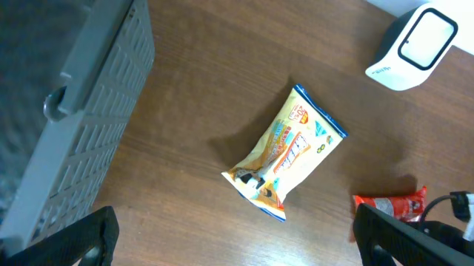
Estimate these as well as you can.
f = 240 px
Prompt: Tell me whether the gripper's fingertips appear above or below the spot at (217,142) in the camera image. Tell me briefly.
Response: In the camera image, the gripper's fingertips are below the spot at (217,142).

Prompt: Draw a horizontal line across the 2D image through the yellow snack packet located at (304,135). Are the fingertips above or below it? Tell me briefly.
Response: The fingertips appear below the yellow snack packet located at (304,135) in the 2D image.

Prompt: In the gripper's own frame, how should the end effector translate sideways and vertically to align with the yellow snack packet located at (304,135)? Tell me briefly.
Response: Go 11.3cm right and 11.3cm down.

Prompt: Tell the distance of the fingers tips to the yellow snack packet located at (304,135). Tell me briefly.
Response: Roughly 34.0cm.

